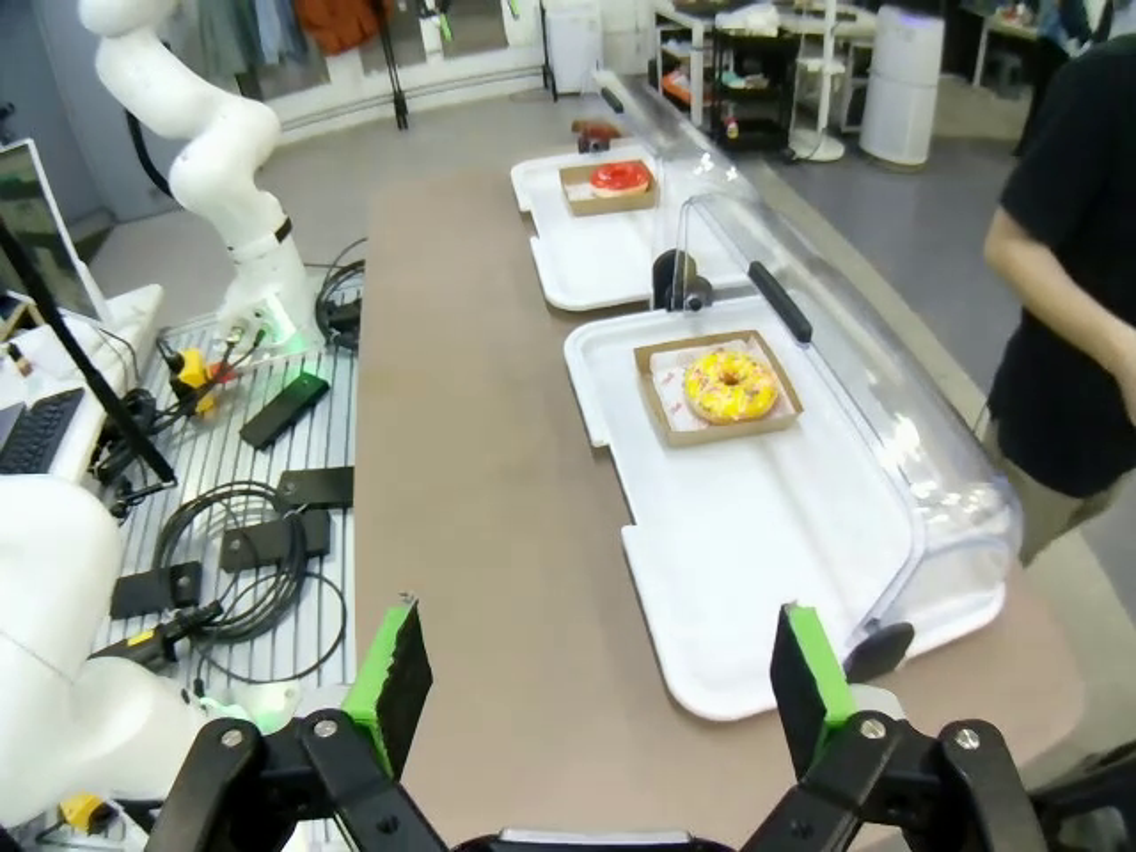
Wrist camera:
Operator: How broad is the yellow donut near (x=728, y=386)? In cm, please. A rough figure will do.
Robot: 9 centimetres
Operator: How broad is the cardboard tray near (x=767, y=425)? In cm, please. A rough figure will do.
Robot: 15 centimetres
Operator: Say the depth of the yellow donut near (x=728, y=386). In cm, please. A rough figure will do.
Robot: 63 centimetres
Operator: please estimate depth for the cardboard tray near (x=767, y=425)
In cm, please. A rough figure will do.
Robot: 60 centimetres
